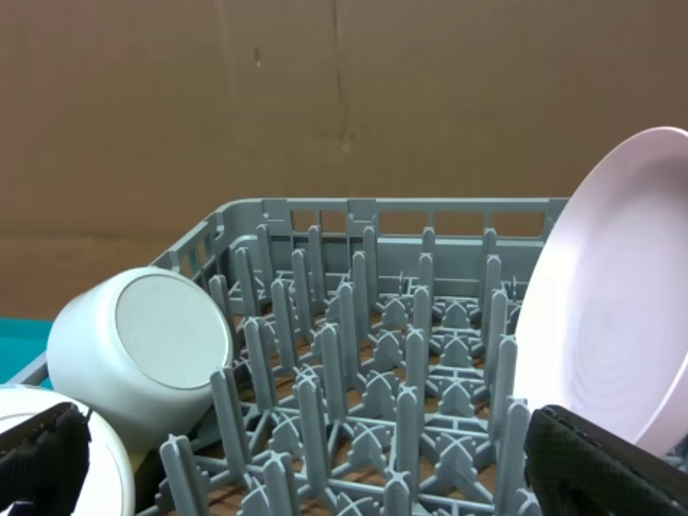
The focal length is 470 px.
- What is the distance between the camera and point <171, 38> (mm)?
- Point <171, 38> sits about 581 millimetres away.
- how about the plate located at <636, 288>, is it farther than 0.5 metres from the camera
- Nope.
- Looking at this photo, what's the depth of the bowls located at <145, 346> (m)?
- The camera is 0.263 metres from the bowls located at <145, 346>.
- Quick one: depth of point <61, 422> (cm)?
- The camera is 8.2 centimetres from point <61, 422>.
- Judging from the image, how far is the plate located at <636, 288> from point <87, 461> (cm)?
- Roughly 26.5 centimetres.
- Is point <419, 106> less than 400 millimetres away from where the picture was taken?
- Nope.
